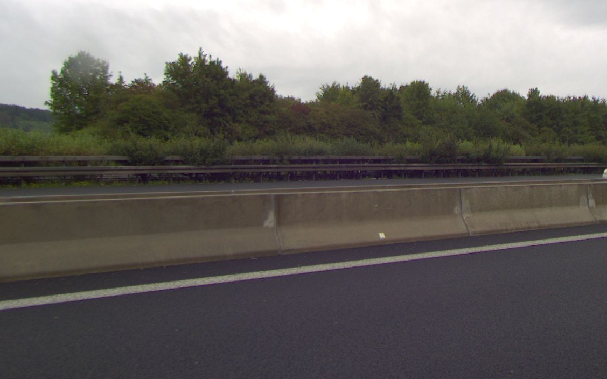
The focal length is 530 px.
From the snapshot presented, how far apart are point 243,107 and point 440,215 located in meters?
43.5

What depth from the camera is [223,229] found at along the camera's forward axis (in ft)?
23.8

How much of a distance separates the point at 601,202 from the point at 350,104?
5208 cm

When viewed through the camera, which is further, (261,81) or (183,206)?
(261,81)

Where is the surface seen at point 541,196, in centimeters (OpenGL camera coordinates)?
(468, -14, -1018)

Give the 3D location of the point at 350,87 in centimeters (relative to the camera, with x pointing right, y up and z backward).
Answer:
(553, 1159, -6175)

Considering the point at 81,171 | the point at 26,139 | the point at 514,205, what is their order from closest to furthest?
the point at 514,205 < the point at 26,139 < the point at 81,171

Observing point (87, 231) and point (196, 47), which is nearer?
point (87, 231)

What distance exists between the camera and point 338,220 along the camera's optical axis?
26.4 feet

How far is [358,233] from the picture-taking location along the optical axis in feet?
26.5

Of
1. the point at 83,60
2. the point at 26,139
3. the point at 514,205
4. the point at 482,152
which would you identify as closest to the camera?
the point at 514,205

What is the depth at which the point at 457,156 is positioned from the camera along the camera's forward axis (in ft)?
97.8

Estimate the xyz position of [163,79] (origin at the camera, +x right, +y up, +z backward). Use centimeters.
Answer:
(-1505, 1148, -5777)

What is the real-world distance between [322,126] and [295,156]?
97.4 ft

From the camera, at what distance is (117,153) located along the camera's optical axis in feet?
70.6

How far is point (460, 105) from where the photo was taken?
225 feet

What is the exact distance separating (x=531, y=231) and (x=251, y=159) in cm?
1670

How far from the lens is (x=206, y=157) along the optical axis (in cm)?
2282

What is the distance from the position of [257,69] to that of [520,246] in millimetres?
48451

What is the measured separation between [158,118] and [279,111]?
39.5ft

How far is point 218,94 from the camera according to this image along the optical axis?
1902 inches

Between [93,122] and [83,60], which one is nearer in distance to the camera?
[93,122]

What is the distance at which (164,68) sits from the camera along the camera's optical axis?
4957 centimetres
